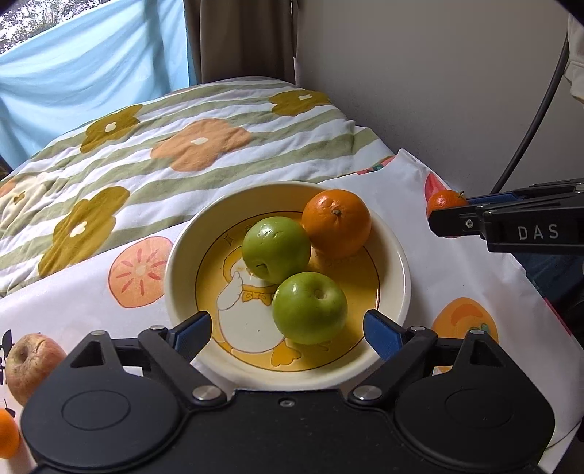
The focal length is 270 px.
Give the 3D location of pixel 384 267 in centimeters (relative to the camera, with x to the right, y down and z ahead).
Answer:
(8.7, 1.3, 23.3)

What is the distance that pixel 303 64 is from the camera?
1.092m

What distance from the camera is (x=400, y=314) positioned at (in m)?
0.187

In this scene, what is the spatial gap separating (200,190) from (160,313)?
0.422 metres

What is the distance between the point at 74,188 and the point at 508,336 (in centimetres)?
100.5

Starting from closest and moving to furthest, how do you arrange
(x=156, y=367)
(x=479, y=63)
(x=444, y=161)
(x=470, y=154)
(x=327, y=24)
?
(x=156, y=367) < (x=479, y=63) < (x=470, y=154) < (x=444, y=161) < (x=327, y=24)

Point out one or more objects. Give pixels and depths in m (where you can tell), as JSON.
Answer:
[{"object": "reddish apple", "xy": [27, 366]}, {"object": "cream bowl", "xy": [396, 255], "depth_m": 0.222}, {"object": "large orange", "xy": [337, 222], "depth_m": 0.216}]

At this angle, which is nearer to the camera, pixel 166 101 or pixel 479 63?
pixel 479 63

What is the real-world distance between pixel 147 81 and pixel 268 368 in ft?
4.909

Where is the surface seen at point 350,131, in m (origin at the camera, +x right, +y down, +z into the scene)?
(0.178, -0.342, 0.702)

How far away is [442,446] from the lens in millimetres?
38

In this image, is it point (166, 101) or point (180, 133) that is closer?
point (180, 133)

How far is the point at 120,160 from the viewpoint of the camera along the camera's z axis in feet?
2.197

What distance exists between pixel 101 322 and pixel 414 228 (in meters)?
0.343

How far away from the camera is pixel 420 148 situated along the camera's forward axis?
30.47 inches

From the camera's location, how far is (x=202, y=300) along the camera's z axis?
222 mm

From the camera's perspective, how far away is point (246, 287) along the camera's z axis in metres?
0.232

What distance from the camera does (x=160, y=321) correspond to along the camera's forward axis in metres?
0.215
